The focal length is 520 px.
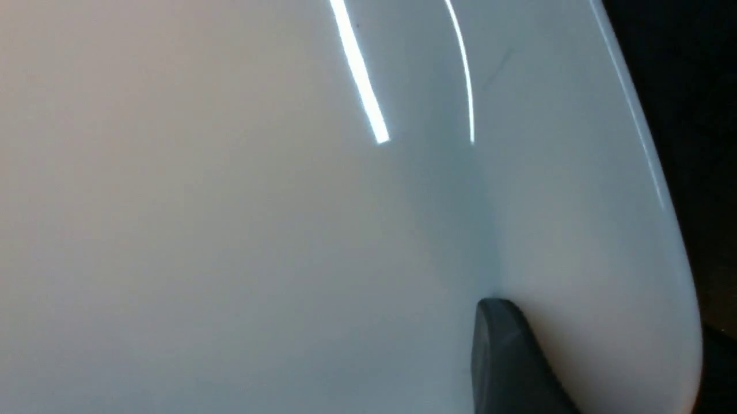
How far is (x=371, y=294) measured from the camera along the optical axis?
5.39 inches

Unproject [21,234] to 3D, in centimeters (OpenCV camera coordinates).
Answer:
(-9.5, 0.6, 14.2)

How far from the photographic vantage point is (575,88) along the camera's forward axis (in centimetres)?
11.4

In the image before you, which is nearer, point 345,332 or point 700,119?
point 700,119

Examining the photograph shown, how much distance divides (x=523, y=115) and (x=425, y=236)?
38 millimetres

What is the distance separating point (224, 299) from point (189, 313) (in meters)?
0.011

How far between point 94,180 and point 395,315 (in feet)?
0.292

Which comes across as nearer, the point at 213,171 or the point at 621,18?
the point at 621,18

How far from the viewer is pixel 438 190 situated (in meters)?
0.131

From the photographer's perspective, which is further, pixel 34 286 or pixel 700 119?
pixel 34 286

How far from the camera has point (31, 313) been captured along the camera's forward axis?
0.146 meters

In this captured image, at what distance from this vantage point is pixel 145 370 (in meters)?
0.148

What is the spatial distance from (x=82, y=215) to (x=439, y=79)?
0.103 m

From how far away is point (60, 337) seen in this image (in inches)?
5.81

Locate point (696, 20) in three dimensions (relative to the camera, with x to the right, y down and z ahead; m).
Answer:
(0.062, -0.037, 0.100)

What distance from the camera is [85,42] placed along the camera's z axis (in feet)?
0.439

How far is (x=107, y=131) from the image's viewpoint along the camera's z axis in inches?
5.45

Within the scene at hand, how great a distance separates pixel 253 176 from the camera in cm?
13.8

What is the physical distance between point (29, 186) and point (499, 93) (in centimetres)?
12.5

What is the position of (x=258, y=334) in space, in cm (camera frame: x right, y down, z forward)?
(-3.1, 3.3, 14.3)

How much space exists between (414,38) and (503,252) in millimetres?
56
